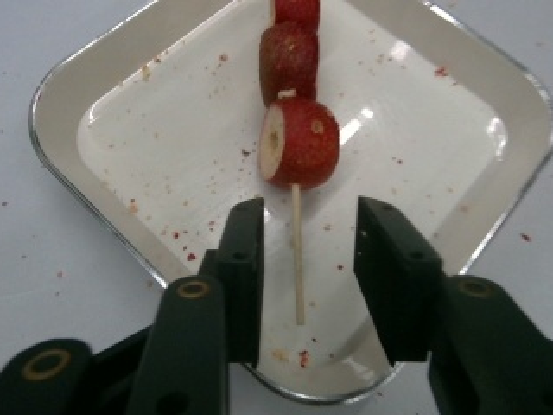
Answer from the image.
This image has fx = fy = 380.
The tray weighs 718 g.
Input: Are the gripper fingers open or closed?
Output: Open
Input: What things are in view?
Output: Skewer with red round pieces, tray, gripper fingers, scattered flakes
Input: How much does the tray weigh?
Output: The tray weighs 718 g.
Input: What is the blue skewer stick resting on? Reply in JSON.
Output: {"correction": "the skewer stick is light wood-coloured, not blue", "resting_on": "a white tray with a metallic rim"}
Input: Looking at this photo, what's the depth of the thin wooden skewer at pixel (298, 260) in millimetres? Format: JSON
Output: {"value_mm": 122}
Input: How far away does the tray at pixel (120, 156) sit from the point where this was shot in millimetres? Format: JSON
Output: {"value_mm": 139}
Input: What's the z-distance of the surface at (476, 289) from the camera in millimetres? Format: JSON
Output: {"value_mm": 68}
